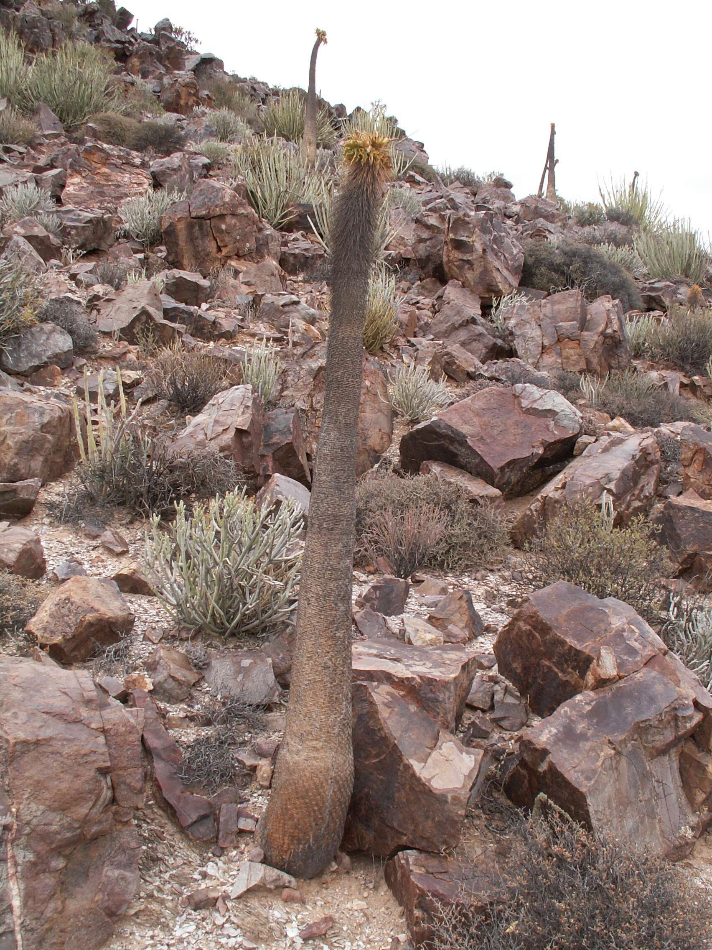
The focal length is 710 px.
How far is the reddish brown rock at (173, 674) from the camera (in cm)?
354.3
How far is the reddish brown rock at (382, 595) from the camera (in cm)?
448.8
